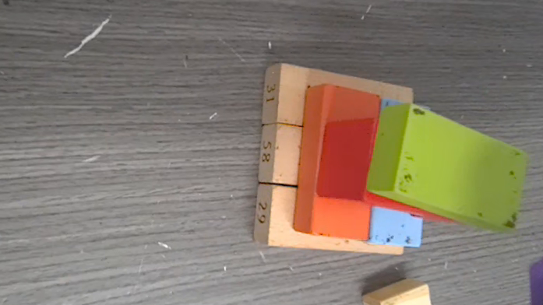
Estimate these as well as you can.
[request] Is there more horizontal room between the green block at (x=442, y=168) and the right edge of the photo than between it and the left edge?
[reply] no
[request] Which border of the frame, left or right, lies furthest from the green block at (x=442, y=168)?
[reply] left
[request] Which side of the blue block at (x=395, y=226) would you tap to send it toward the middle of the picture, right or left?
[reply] right
